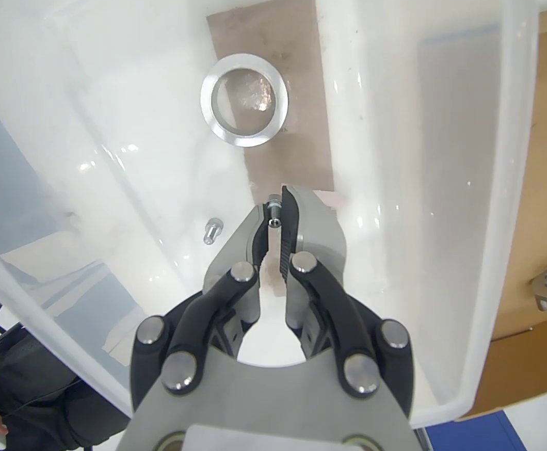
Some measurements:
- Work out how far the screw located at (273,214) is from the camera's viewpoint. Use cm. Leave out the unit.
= 12.4
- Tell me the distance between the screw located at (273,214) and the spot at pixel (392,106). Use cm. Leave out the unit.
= 10.8
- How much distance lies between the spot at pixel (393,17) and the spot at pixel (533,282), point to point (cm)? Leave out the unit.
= 27.4
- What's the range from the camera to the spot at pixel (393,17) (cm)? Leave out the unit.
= 12.6
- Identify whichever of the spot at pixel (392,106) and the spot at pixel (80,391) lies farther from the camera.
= spot at pixel (80,391)
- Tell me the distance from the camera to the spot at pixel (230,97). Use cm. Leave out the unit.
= 14.5
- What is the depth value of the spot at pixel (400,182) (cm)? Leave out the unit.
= 18.1
